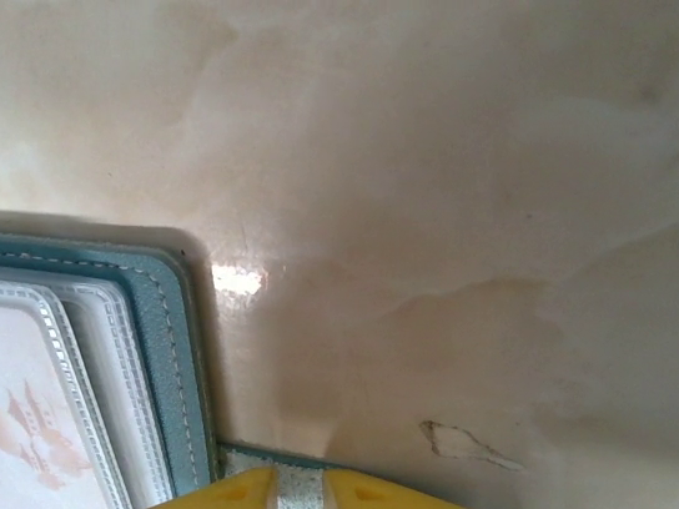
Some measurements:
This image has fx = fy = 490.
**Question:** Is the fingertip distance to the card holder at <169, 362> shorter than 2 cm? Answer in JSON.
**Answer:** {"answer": false}

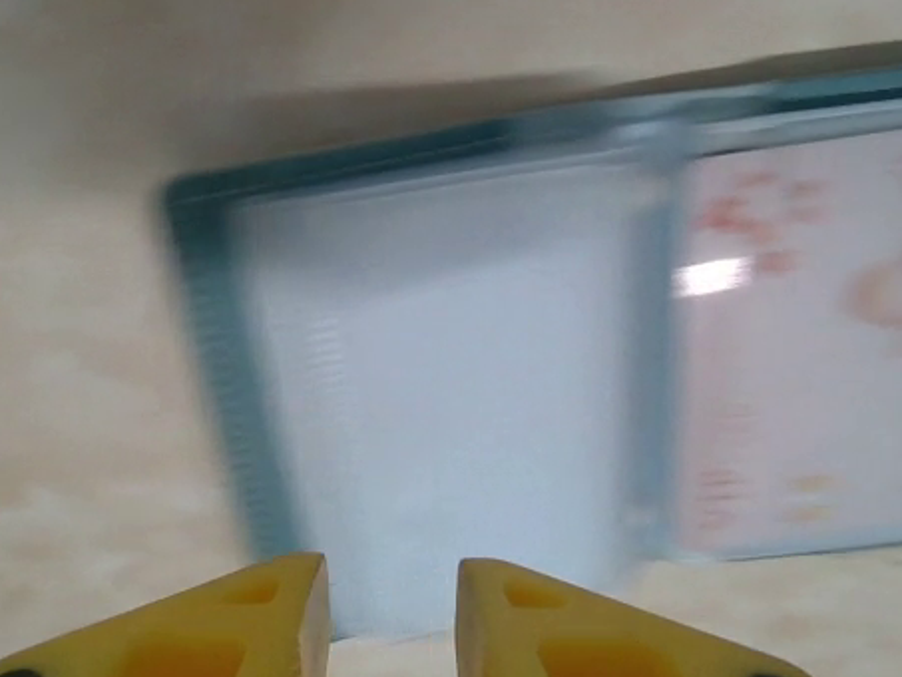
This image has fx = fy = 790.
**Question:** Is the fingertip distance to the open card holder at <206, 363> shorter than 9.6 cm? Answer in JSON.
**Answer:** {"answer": true}

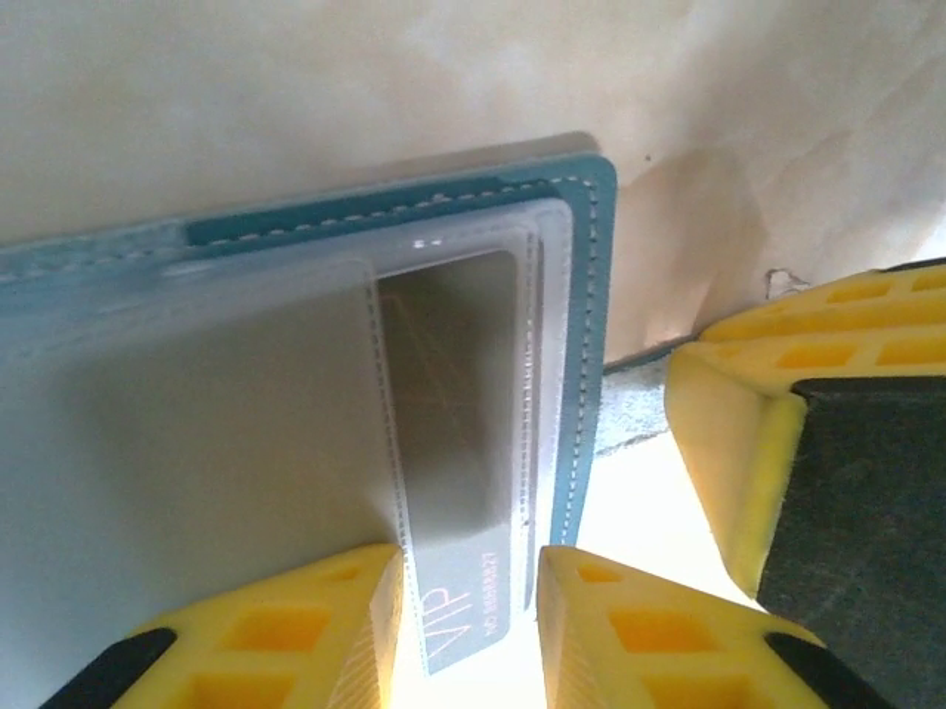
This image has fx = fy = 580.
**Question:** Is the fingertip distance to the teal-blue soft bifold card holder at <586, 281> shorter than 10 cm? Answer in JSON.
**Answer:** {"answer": true}

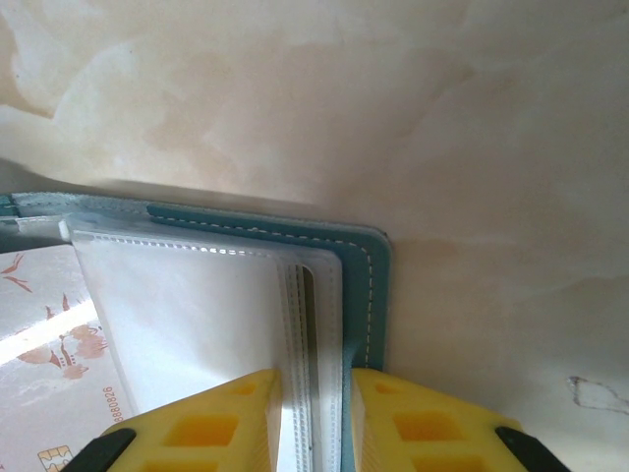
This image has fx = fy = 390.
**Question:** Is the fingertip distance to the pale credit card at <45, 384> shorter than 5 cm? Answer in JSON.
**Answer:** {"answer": false}

